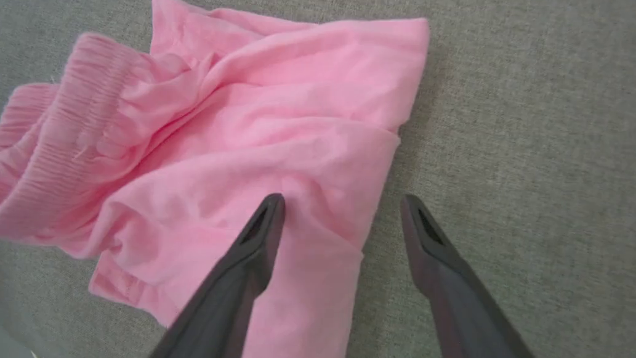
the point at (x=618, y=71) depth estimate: 124 mm
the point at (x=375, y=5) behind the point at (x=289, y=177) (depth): 38 mm
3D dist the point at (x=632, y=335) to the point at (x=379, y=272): 108 mm
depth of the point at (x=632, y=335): 114 mm
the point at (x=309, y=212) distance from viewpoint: 114 mm
